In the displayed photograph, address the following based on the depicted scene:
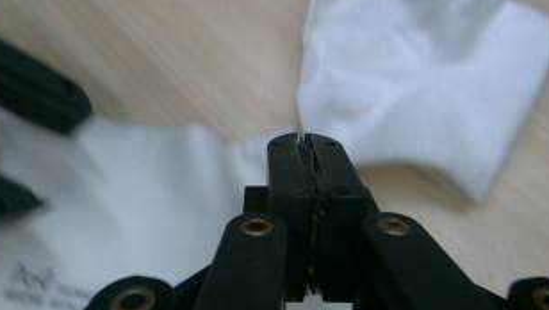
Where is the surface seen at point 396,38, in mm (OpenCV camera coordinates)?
(50, -48, 156)

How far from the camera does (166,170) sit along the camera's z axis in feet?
0.468

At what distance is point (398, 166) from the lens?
0.466 feet

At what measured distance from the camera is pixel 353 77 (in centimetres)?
14.6

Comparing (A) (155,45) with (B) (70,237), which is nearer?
(B) (70,237)

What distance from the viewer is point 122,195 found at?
139mm

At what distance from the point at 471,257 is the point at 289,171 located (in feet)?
0.268

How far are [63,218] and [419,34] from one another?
0.153 m

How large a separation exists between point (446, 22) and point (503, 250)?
0.288ft

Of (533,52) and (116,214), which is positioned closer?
(116,214)

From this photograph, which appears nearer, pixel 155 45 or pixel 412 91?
pixel 412 91

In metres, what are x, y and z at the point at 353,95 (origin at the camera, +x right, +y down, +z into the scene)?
(0.028, -0.021, 0.137)

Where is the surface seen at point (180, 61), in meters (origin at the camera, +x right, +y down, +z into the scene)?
(-0.040, -0.040, 0.164)

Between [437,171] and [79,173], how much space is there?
12.9 centimetres

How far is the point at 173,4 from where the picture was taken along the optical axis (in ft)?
0.583

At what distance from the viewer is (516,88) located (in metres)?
0.149

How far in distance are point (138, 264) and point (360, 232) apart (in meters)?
0.086

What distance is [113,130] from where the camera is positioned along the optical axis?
15.0 cm

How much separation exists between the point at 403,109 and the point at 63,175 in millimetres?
127

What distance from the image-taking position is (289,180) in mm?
80

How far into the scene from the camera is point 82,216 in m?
0.135
